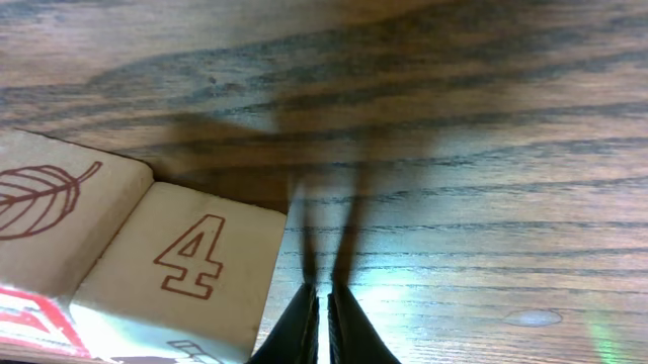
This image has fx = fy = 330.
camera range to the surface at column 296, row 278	0.094 metres.
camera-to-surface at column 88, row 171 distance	0.065 metres.
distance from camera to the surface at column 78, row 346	0.066 metres.
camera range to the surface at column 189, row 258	0.063 metres.
